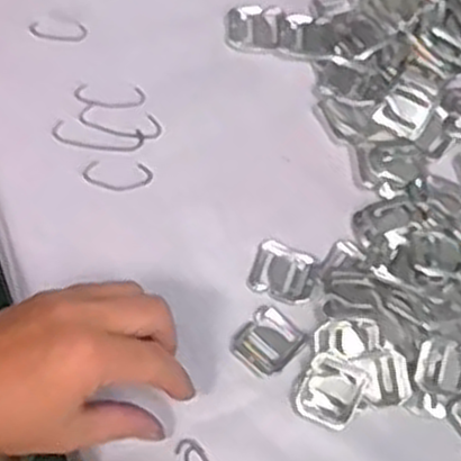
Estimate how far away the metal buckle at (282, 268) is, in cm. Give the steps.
Opposite edges: (254, 259), (317, 283)
Actual span ≈ 3.7 cm
Apparent span = √((317 − 254)² + (283 − 259)²) = 67 px
Focal length ≈ 880 px
Distance from the camera = focal length × actual span / apparent span = 880 × 3.7 / 67 = 48.6 cm
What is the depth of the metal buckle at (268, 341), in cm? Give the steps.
Opposite edges: (289, 319), (246, 367)
Actual span ≈ 3.5 cm
Apparent span = √((289 − 246)² + (367 − 319)²) = 64 px
Distance from the camera = focal length × actual span / apparent span = 880 × 3.5 / 64 = 48.1 cm
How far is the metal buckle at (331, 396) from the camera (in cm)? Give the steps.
Opposite edges: (345, 360), (314, 422)
Actual span ≈ 3.7 cm
Apparent span = √((345 − 314)² + (422 − 360)²) = 69 px
Distance from the camera = focal length × actual span / apparent span = 880 × 3.7 / 69 = 47.2 cm
